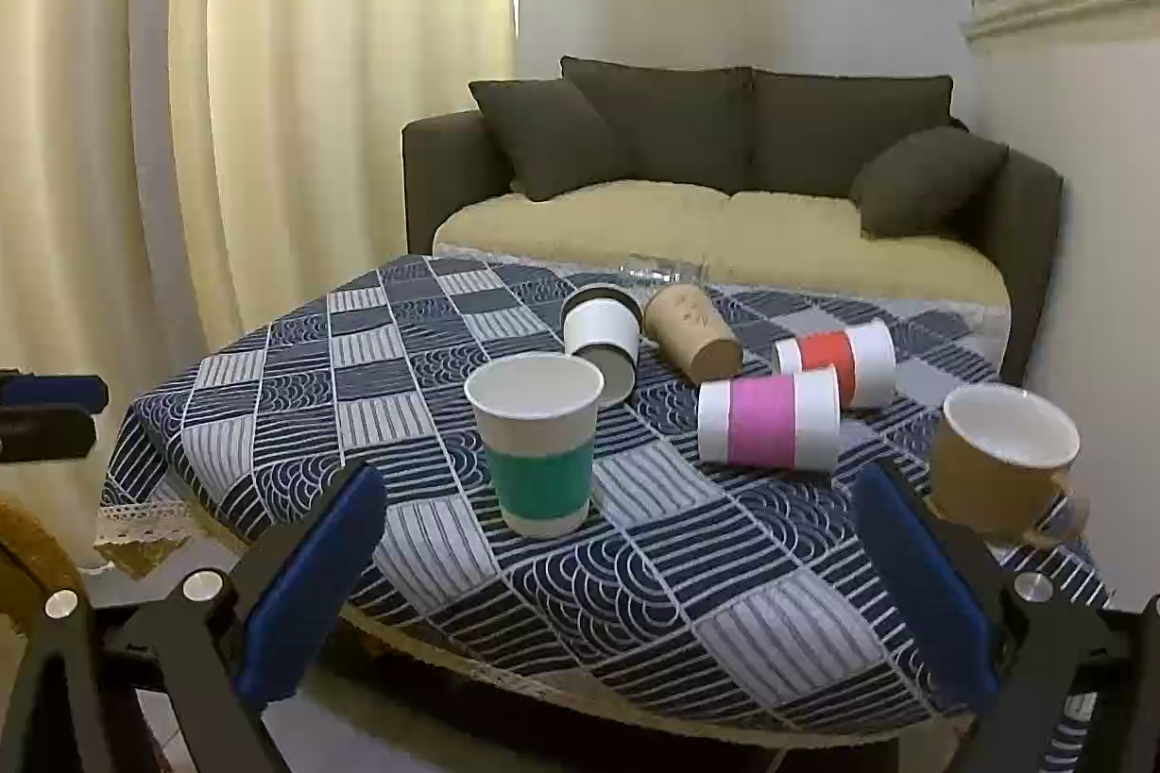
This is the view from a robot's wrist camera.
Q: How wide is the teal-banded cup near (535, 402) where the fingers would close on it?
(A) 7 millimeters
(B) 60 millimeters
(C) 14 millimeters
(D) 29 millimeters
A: B
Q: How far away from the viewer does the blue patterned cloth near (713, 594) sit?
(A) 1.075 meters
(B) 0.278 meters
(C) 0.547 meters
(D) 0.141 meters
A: B
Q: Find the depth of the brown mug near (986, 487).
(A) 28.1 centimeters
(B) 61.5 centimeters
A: A
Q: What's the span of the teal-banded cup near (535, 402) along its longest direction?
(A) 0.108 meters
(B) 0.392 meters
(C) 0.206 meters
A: A
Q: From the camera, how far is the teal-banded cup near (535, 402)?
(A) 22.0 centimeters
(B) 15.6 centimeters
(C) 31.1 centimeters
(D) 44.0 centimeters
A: C
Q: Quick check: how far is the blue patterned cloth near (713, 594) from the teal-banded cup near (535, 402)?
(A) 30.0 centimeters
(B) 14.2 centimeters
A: B
